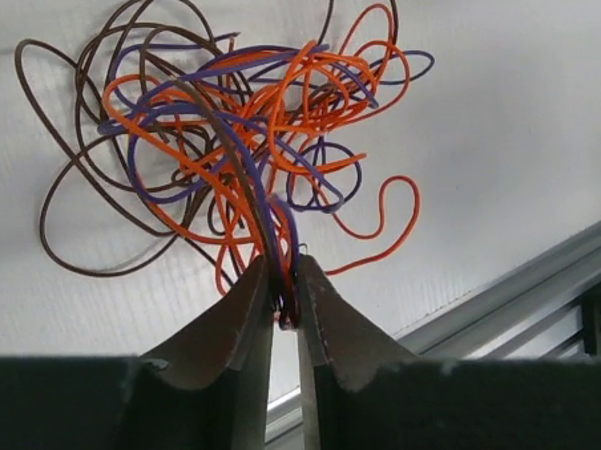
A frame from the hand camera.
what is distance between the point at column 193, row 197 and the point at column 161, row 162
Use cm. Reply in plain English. 2.1 cm or so.
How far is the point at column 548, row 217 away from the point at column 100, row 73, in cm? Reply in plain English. Approximately 30.5 cm.
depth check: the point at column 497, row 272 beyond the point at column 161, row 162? Yes
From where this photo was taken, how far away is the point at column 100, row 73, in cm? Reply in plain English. I'd say 20.0 cm.
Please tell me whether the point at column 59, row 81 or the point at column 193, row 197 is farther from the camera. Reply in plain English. Farther: the point at column 193, row 197
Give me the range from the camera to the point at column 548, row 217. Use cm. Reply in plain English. It's 36.5 cm away.
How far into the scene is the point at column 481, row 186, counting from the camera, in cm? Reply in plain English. About 32.4 cm.
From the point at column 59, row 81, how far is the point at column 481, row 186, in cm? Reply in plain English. They're about 24.4 cm apart.
